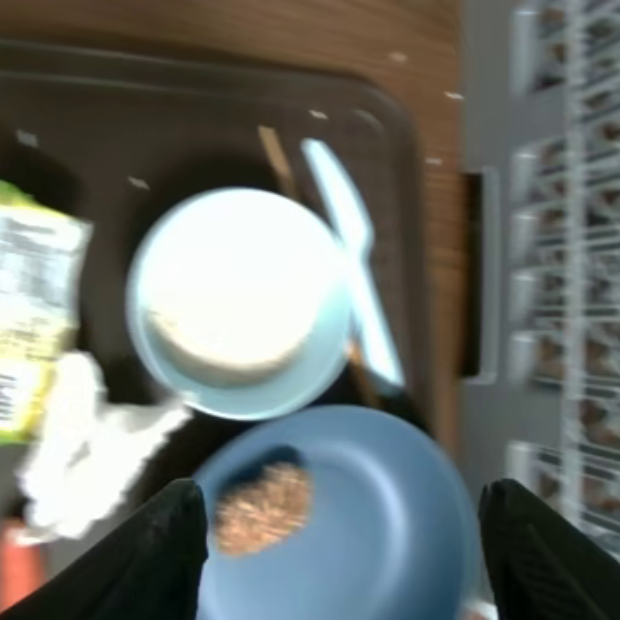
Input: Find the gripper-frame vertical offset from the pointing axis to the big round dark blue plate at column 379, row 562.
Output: Down: 0.244 m.
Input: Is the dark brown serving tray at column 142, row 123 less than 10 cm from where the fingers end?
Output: no
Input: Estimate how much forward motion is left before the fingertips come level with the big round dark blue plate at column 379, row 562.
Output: Approx. 0.191 m.
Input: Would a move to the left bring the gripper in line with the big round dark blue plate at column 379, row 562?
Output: no
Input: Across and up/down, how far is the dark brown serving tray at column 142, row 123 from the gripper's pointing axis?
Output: Left: 0.114 m / up: 0.029 m.
